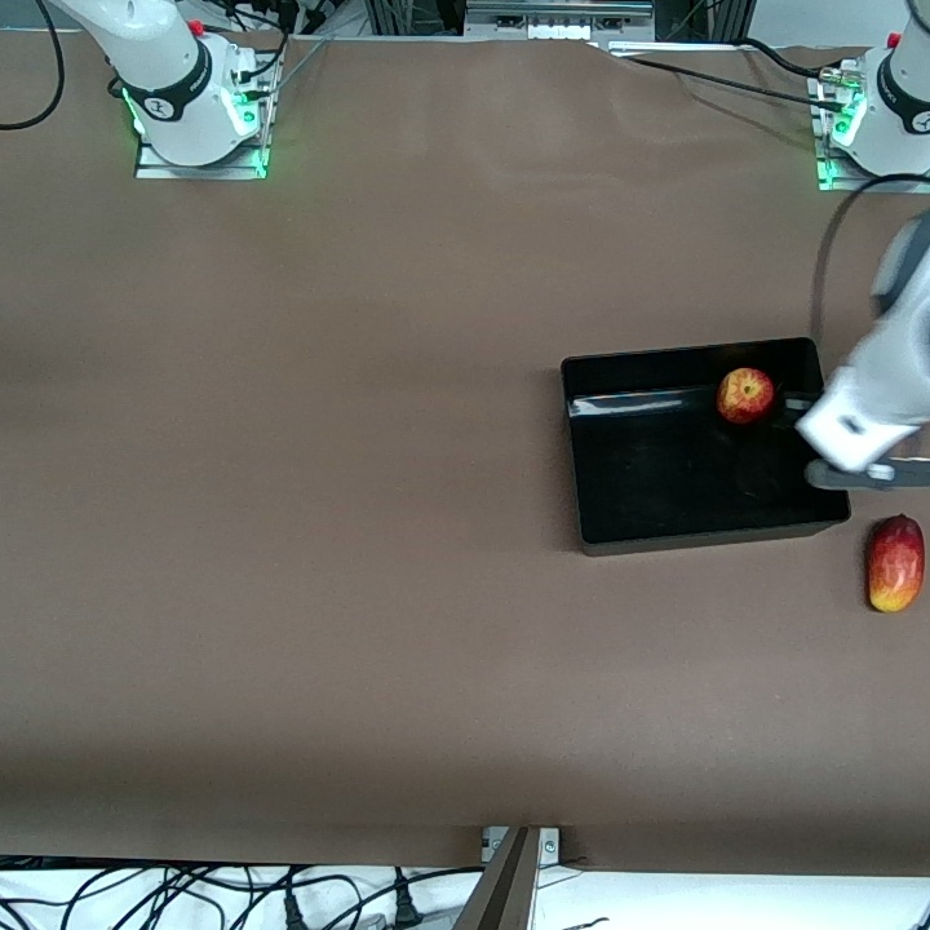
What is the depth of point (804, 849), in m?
0.965
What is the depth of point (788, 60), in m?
1.317
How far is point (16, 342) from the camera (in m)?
1.169
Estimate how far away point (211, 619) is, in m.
1.047
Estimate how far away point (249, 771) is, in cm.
99.0
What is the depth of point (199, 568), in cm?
106.9
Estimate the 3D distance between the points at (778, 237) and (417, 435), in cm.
59.7
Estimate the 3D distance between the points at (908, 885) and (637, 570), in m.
0.467
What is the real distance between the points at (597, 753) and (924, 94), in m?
0.949
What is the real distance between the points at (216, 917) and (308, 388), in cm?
64.6
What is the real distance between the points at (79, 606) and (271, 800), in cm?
34.5
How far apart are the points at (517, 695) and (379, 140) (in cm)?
84.3
